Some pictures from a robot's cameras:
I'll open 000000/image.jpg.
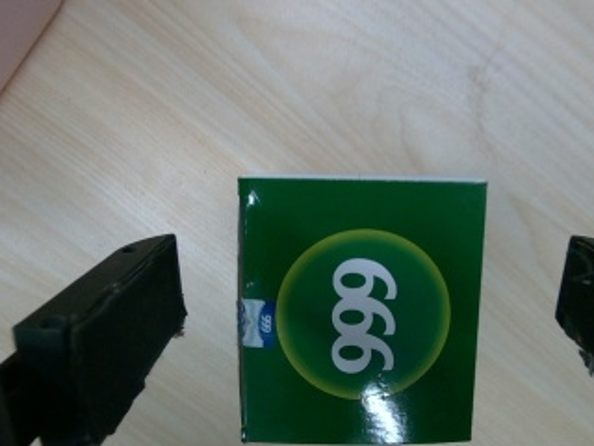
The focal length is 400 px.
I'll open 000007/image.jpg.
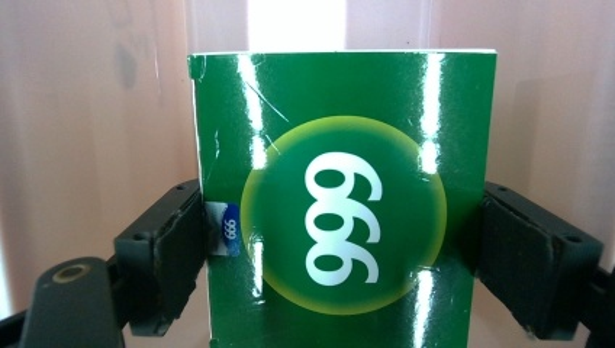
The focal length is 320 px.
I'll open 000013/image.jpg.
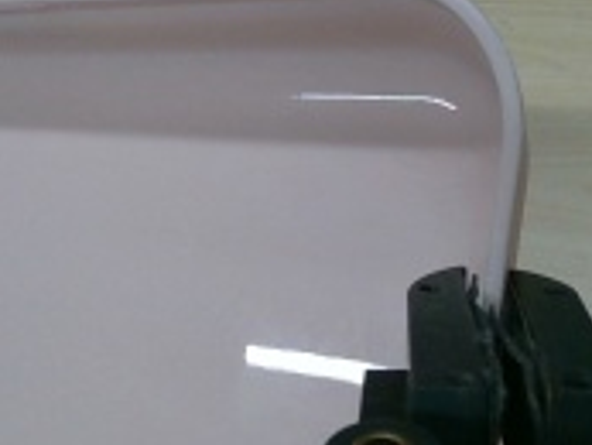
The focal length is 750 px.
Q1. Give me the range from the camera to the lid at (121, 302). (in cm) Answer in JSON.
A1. {"result_cm": 19.1}

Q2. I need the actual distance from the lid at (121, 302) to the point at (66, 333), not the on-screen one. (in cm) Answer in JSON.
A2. {"result_cm": 1.7}

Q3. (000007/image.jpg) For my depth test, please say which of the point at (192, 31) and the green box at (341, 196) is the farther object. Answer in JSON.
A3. {"result": "point at (192, 31)"}

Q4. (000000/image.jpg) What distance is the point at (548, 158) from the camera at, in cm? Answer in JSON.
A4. {"result_cm": 19.1}

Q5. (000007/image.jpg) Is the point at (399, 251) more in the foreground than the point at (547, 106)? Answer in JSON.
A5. {"result": true}

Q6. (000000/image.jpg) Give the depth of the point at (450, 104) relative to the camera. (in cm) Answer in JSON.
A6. {"result_cm": 19.0}

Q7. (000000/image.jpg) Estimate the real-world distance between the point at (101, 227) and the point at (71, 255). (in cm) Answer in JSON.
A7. {"result_cm": 2.1}

